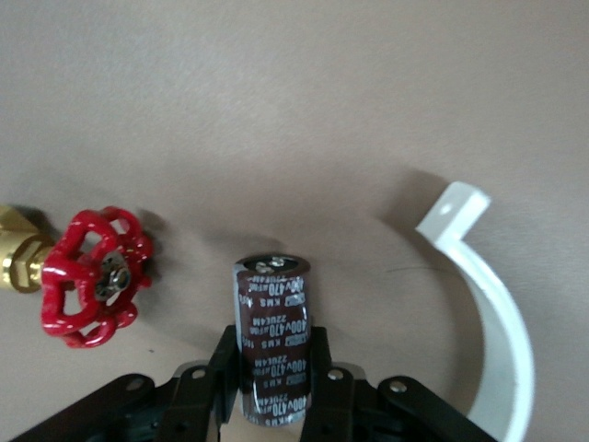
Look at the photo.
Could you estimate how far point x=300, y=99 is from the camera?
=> 14.4cm
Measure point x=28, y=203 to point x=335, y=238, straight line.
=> 13.3cm
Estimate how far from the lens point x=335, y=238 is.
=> 15.5cm
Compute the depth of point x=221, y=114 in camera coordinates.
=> 14.5cm
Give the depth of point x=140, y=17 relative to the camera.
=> 13.8cm
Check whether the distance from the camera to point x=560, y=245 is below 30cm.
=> yes
